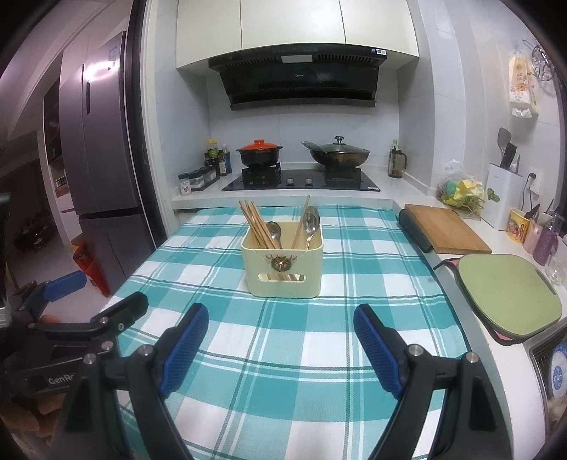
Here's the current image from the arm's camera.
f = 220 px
Which one is closer up, the wooden cutting board at 445,226 or the teal checked cloth at 284,354?
teal checked cloth
How far off is the cream utensil holder at 282,264 from whoever took this picture? (Unit: cm)
41.3
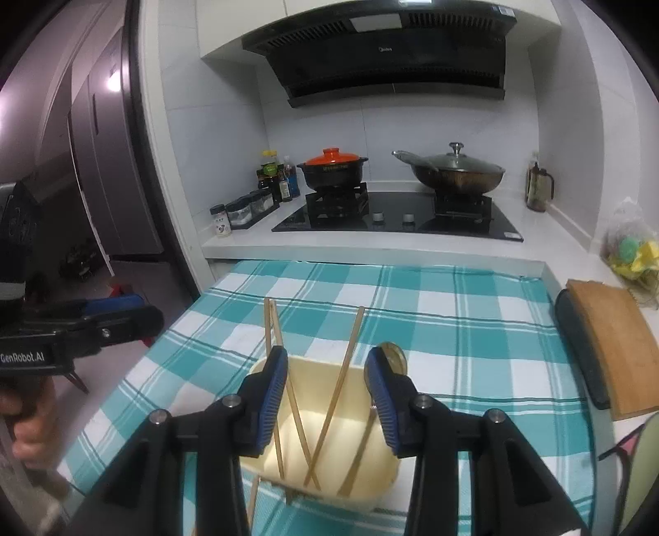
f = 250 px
Which one is closer up, the spoon bowl at 396,353 or the chopsticks at 344,370?
spoon bowl
How far off is the point at 176,341 from whoever took this picture? (Unit: cm)
48.7
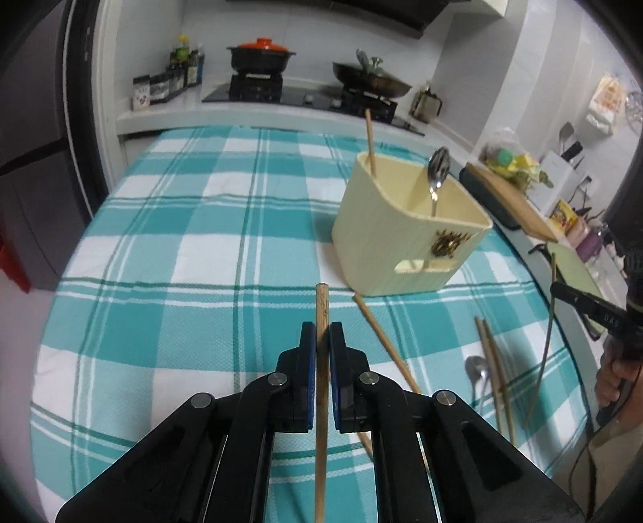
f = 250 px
Which one is closer up, the thin bamboo chopstick at 321,309 or the point at 343,284?
thin bamboo chopstick at 321,309
How far off is the cream plastic holder at 406,237 from whoever took this picture? (Unit: cm)
22.2
